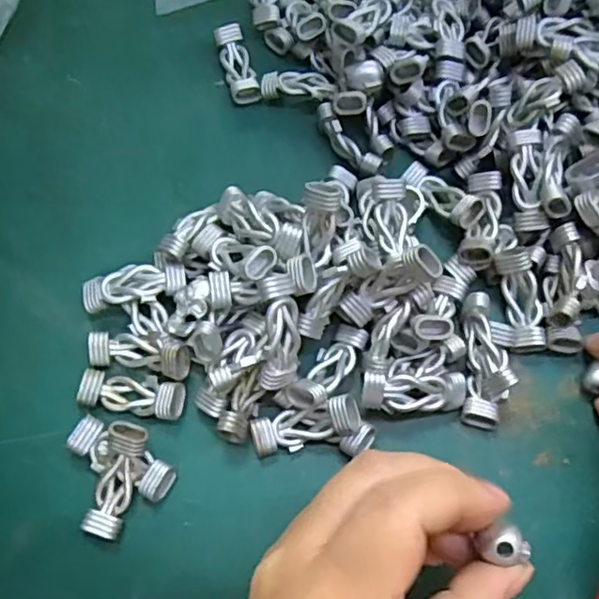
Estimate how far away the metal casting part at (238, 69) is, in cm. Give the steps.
Edges: (223, 25), (249, 104)
Physical size ≈ 4.3 cm
Size in pixels = √((249 − 223)² + (104 − 25)²) = 83 px
Focal length ≈ 610 px
Distance = focal length × physical size ÷ size in pixels = 610 × 4.3 ÷ 83 = 31.6 cm
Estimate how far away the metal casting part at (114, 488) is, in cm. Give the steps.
Edges: (133, 423), (100, 538)
Physical size ≈ 4.7 cm
Size in pixels = √((133 − 100)² + (538 − 423)²) = 120 px
Distance = focal length × physical size ÷ size in pixels = 610 × 4.7 ÷ 120 = 23.9 cm
